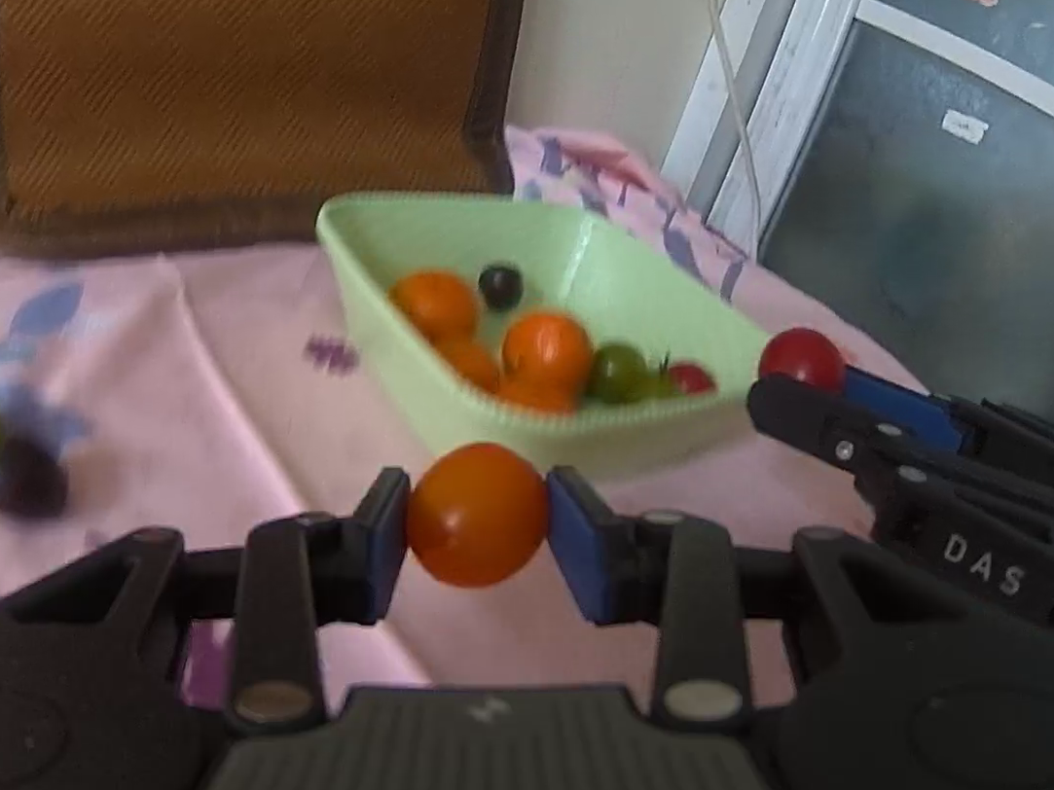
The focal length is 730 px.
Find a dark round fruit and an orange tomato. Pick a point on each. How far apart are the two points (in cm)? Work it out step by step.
Dark round fruit: at (500, 284), depth ≈ 37.0 cm
Orange tomato: at (478, 516), depth ≈ 13.9 cm
Difference across the image ≈ 5.6 cm
Depth difference = 37.0 - 13.9 = 23.1 cm
Straight-line distance = sqrt(difference across the image^2 + depth difference^2) = sqrt(5.6^2 + 23.1^2) = 23.8 cm
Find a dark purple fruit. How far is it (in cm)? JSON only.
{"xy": [25, 477], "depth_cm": 17.9}
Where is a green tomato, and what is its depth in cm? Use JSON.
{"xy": [617, 372], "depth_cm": 30.9}
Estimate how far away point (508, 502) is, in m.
0.14
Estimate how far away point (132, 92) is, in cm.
37.6
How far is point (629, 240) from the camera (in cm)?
38.5
